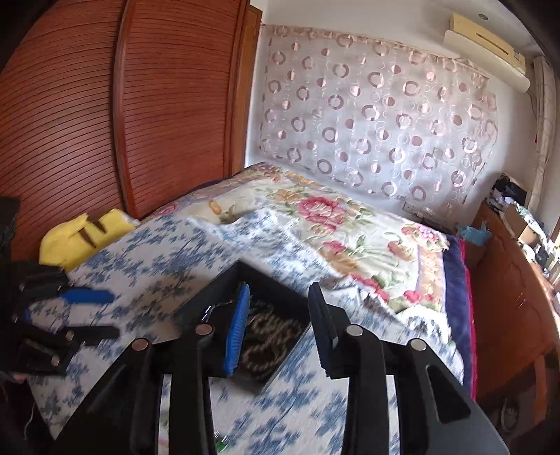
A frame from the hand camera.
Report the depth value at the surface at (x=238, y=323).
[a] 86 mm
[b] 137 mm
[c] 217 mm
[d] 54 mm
[a]
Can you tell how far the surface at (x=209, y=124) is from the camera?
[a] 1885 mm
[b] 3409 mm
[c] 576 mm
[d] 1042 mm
[d]
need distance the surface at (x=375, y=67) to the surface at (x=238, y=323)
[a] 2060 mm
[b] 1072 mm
[a]
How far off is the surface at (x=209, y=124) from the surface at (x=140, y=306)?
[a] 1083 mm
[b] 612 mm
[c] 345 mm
[a]
